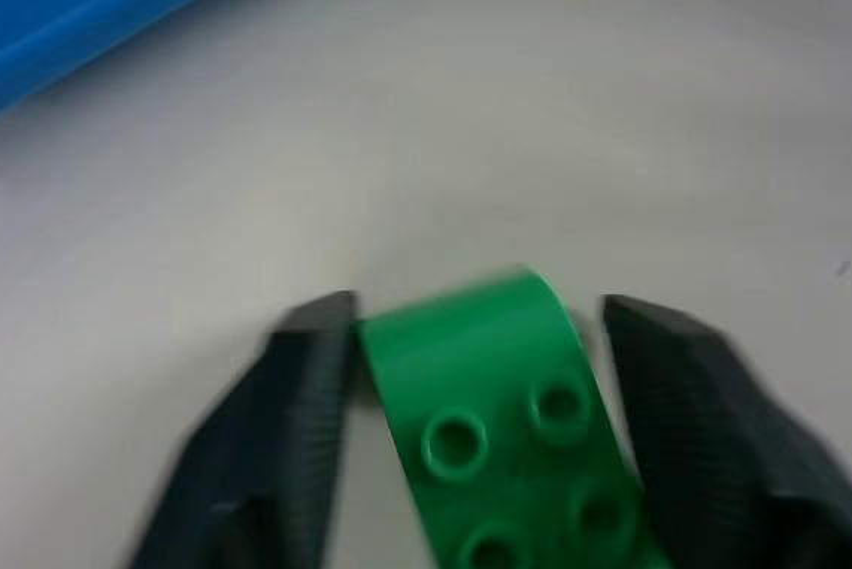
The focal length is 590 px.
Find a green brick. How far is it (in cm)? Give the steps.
Pixel: (511, 427)
Edges: (415, 504), (615, 434)
Span in pixels = √((615 - 415)² + (504 - 434)²) = 212 px
Physical span ≈ 3.0 cm
Distance from the camera = focal length × physical span / span in pixels = 590 × 3.0 / 212 = 8.3 cm
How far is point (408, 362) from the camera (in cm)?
8.6
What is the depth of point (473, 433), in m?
0.08
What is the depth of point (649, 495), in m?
0.08
